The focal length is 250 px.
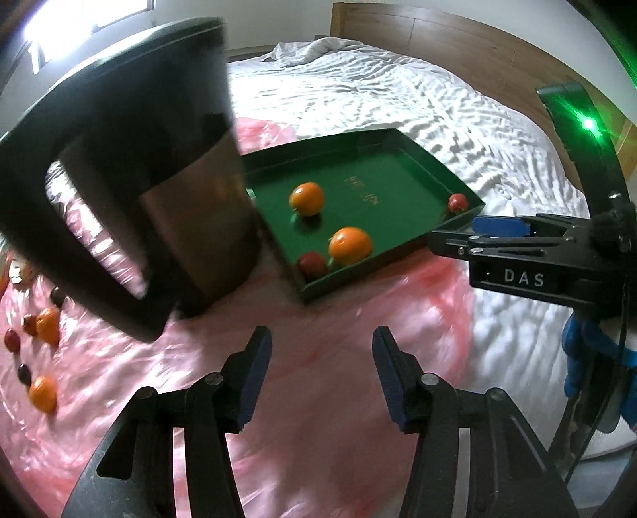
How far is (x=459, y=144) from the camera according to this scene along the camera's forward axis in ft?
1.404

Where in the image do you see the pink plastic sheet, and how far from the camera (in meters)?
(319,418), 0.152 meters

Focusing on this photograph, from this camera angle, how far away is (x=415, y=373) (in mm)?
80

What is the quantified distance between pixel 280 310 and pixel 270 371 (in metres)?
0.059

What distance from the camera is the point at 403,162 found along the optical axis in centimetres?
37.9

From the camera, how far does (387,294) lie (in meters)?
0.226

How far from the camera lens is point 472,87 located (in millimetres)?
646

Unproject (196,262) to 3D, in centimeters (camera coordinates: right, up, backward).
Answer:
(-9.6, 0.5, -17.4)

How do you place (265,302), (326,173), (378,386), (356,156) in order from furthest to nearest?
(356,156), (326,173), (265,302), (378,386)

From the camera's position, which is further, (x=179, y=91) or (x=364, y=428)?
(x=364, y=428)

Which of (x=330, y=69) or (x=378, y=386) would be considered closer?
(x=378, y=386)

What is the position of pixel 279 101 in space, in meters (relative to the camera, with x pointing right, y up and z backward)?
(-0.101, 0.419, -0.502)

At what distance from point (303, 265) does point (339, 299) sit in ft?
0.148

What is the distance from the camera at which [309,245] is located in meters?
0.262

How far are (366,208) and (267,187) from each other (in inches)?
5.28

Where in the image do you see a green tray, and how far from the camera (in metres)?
[378, 167], 0.358 metres

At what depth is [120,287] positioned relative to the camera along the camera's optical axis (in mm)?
93

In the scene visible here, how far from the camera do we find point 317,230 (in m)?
0.275

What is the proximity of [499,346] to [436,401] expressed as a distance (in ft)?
0.609
